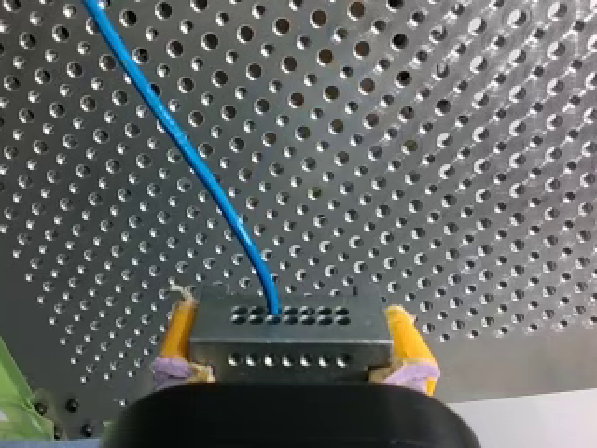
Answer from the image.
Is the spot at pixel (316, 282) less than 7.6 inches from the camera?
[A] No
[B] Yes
A

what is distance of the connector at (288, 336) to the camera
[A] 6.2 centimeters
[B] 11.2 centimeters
B

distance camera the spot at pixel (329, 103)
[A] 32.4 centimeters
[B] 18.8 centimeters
A

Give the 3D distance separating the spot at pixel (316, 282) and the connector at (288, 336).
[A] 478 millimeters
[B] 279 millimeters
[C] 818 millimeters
B

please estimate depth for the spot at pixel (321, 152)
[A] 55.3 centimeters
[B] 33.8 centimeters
B

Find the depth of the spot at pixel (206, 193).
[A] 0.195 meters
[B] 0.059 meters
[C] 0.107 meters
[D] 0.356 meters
D

